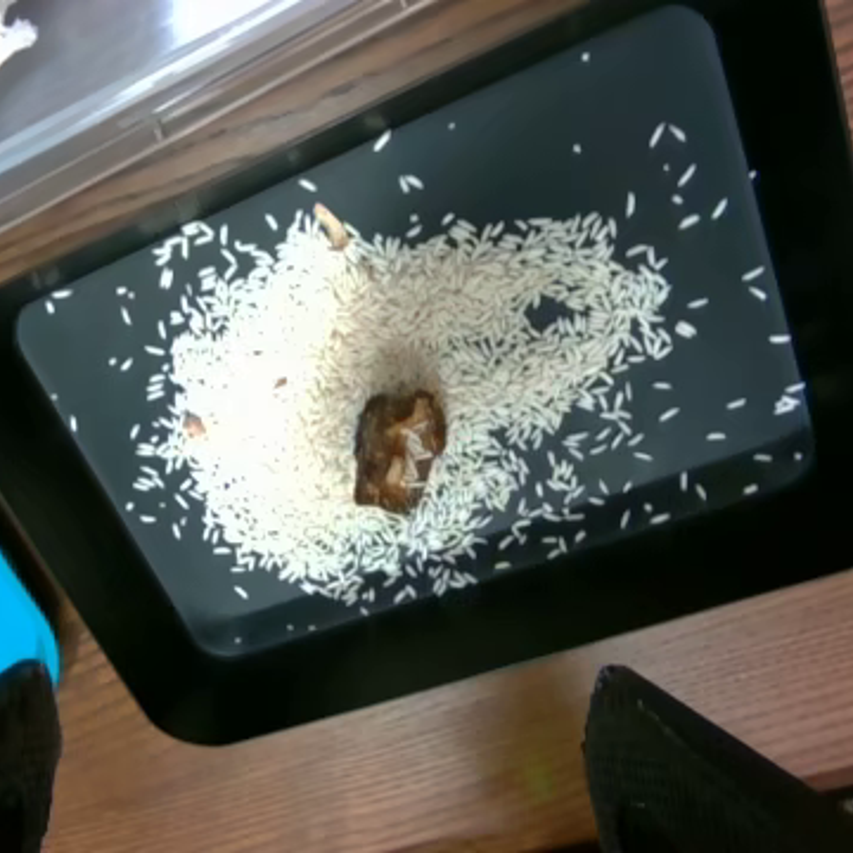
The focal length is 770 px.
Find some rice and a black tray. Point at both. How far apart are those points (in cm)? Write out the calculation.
Rice: pixel (515, 309), depth ~ 25.6 cm
Black tray: pixel (802, 510), depth ~ 26.8 cm
Gap in the image plane ~ 12.5 cm
Depth gap = 26.8 - 25.6 = 1.2 cm
Distance = sqrt(gap in the image plane**2 + depth gap**2) = sqrt(12.5**2 + 1.2**2) = 12.6 cm
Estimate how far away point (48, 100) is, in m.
0.245
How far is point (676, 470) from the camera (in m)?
0.274
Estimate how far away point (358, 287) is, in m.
0.258
